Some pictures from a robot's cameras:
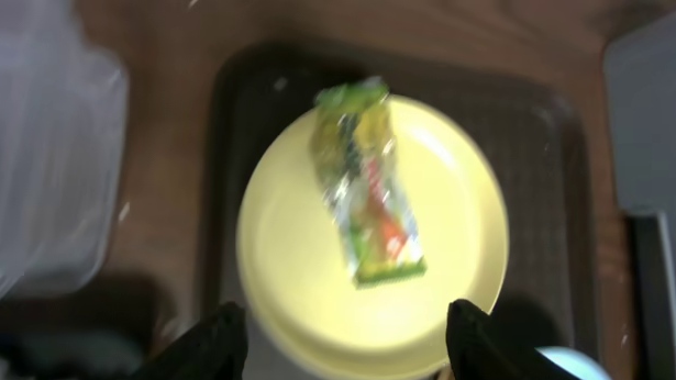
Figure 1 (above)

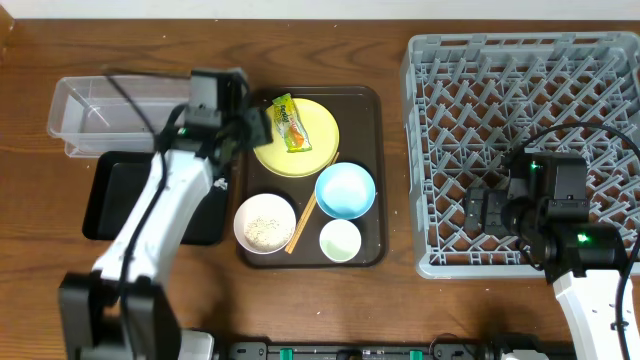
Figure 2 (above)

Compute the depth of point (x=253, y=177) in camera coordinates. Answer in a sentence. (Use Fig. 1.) The estimated depth of point (x=253, y=177) from the camera is 213 mm.
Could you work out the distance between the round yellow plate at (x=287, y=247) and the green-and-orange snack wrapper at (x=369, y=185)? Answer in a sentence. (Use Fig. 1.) The green-and-orange snack wrapper at (x=369, y=185) lies at a distance from the round yellow plate at (x=287, y=247) of about 66 mm.
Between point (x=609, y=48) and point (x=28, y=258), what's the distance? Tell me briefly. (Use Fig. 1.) The distance separating point (x=609, y=48) and point (x=28, y=258) is roughly 488 mm.
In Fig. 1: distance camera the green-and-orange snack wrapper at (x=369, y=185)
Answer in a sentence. Along the camera's viewing axis, the green-and-orange snack wrapper at (x=369, y=185) is 230 mm out.
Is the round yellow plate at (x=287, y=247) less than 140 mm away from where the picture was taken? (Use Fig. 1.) No.
